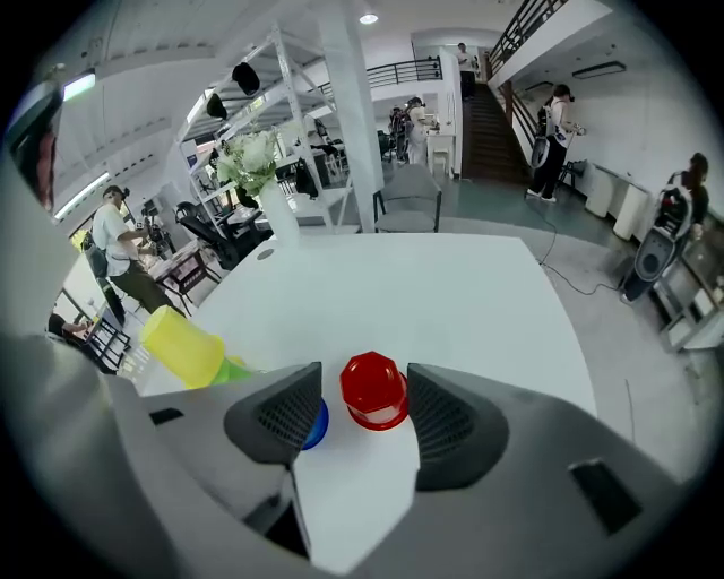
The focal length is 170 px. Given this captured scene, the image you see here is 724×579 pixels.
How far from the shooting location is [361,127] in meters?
0.996

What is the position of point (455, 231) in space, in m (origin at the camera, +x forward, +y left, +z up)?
(1.341, -0.764, 0.448)

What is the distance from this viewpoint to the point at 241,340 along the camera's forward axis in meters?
0.250

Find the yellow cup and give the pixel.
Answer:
(180, 346)

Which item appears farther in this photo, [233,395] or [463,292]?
[463,292]

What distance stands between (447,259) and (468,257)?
4.7cm

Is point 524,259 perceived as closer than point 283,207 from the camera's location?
Yes

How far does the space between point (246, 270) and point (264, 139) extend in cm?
33.5

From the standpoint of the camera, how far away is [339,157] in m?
4.363

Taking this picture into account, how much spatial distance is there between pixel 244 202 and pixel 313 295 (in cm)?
153.1

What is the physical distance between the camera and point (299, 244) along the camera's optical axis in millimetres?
461

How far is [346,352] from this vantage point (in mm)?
216

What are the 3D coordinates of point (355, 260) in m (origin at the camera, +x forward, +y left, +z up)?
(0.363, 0.023, 0.049)

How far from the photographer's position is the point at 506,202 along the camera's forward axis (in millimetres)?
1651

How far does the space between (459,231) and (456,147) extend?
1953mm

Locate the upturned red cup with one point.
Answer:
[375, 388]

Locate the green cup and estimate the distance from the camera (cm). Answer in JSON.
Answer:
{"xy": [234, 369], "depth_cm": 14.3}

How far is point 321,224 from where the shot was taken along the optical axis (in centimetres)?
205.8

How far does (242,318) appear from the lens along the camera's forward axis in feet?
0.950

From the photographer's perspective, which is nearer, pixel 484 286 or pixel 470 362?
pixel 470 362
